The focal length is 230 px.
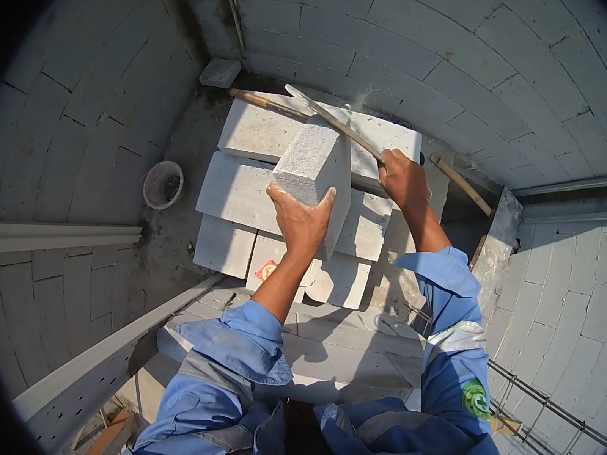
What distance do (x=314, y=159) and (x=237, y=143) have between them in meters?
0.350

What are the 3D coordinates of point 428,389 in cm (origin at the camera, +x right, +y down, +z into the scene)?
(16.7, 22.5, 22.9)

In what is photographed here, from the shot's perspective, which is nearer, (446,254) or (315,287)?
(446,254)

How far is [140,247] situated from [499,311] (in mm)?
2396

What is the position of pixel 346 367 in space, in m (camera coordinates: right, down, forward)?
(0.094, 0.333, 0.473)

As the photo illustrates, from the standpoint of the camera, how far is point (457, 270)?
0.304 metres

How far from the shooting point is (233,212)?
2.251 feet

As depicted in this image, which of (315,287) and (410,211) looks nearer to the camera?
(410,211)

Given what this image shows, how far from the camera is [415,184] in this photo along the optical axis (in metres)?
0.396

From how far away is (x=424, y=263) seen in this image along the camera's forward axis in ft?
1.126

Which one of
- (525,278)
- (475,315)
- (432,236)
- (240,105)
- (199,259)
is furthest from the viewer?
(525,278)

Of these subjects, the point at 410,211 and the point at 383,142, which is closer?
the point at 410,211

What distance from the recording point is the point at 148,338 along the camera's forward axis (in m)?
0.343

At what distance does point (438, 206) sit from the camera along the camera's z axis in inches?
48.25

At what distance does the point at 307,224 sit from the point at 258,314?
16.1cm

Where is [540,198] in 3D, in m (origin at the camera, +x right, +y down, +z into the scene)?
(1.702, -0.230, 1.004)

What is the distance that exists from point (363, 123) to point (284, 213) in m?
0.423

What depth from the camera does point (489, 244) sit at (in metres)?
1.095

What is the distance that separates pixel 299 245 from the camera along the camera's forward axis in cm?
37.2

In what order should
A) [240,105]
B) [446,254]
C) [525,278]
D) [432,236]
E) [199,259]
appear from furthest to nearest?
[525,278] > [199,259] > [240,105] > [432,236] > [446,254]

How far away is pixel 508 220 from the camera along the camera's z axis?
43.57 inches

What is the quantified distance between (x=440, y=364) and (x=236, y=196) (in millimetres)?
655

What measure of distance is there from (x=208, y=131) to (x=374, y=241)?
1094 millimetres
